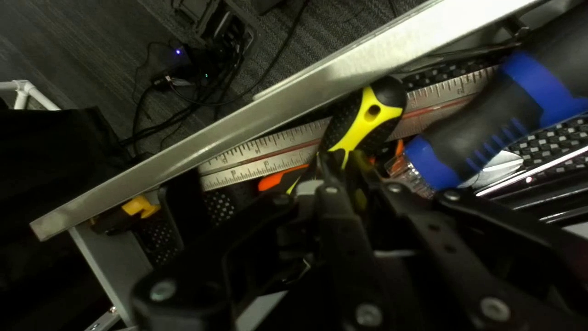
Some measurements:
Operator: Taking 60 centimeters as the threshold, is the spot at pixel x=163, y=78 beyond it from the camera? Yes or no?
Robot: Yes
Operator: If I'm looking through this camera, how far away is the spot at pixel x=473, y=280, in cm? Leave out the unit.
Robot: 7.5
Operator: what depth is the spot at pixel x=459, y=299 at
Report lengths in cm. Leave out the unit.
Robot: 7.0
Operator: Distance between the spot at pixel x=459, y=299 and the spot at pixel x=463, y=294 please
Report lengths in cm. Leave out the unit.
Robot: 0.2
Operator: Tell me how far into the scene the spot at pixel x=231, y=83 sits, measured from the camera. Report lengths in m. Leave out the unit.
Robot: 1.195
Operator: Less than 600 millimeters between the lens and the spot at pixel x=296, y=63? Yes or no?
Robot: No
